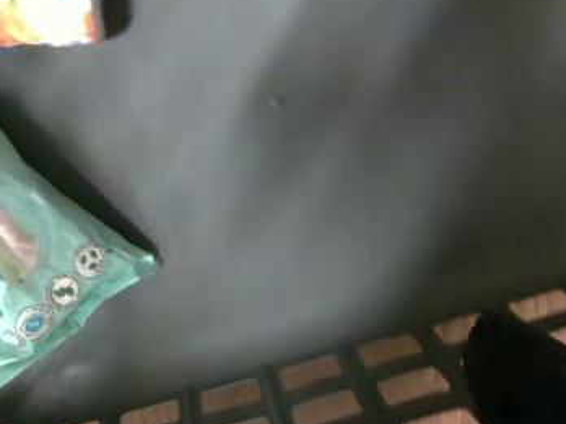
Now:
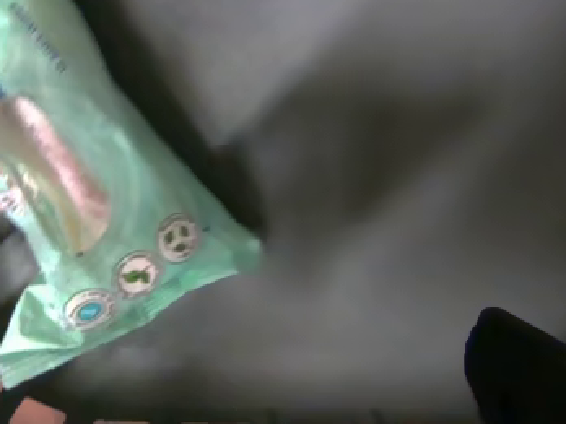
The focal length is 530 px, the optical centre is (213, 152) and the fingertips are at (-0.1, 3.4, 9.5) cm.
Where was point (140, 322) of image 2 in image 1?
[74, 330]
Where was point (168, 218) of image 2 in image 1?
[80, 246]
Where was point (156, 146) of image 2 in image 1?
[61, 198]
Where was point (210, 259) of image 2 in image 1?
[117, 272]
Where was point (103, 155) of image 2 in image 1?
[25, 210]
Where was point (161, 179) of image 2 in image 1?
[70, 220]
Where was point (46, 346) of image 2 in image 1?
[6, 362]
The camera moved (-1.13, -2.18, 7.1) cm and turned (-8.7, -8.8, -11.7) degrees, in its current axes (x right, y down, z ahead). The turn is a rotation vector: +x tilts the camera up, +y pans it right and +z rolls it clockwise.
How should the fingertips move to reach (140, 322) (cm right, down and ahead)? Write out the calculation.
In image 1: (74, 330)
Lens distortion: small
Without the rotation = (74, 330) rotated by (8.7, 8.8, 11.7) degrees = (138, 219)
Shift in y = 219 - 322 = -103 px
Pixels from centre = 219 - 152 = 67 px
Depth = (focal length × move down - pixels from centre × move ahead) / shift = (530 × (-2.18) - 67 × 7.1) / (-103) = (-1155.4 - 475.7) / (-103) = -1631.1 / (-103) = 15.8 cm
Right of the camera = (x - centre x) × depth / focal length = (140 - 213) × 15.8 / 530 = -2.2 cm
Down from the camera = (y - centre y) × depth / focal length = (322 - 152) × 15.8 / 530 = 5.1 cm
From the fingertips = (right, down, depth) - fingertips = (-2.2, 5.1, 15.8) - (-0.1, 3.4, 9.5) = (-2.1, 1.7, 6.3) cm
Between the fingers? no
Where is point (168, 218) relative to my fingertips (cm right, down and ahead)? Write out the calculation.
In image 1: (80, 246)
Lens distortion: small
Without the rotation = (80, 246) rotated by (8.7, 8.8, 11.7) degrees = (157, 144)
Shift in y = 144 - 218 = -74 px
Pixels from centre = 144 - 152 = -8 px
Depth = (focal length × move down - pixels from centre × move ahead) / shift = (530 × (-2.18) - (-8) × 7.1) / (-74) = (-1155.4 - (-56.8)) / (-74) = -1098.6 / (-74) = 14.8 cm
Right of the camera = (x - centre x) × depth / focal length = (168 - 213) × 14.8 / 530 = -1.3 cm
Down from the camera = (y - centre y) × depth / focal length = (218 - 152) × 14.8 / 530 = 1.8 cm
From the fingertips = (right, down, depth) - fingertips = (-1.3, 1.8, 14.8) - (-0.1, 3.4, 9.5) = (-1.2, -1.6, 5.3) cm
Between the fingers? no
